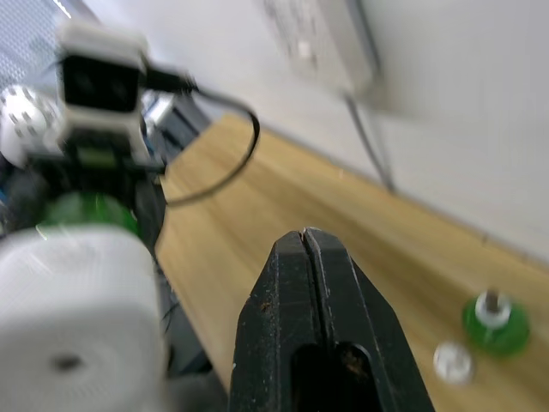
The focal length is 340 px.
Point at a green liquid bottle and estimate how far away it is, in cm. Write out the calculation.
Location: (494, 321)
Edge pixels: (482, 347), (510, 300)
Size in pixels = sqrt((510 - 482)^2 + (347 - 300)^2) = 55 px
Real size ≈ 4.3 cm
Distance = focal length * real size / size in pixels = 340 * 4.3 / 55 = 26.6 cm
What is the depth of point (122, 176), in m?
0.19
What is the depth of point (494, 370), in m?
0.26
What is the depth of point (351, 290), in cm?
6.9
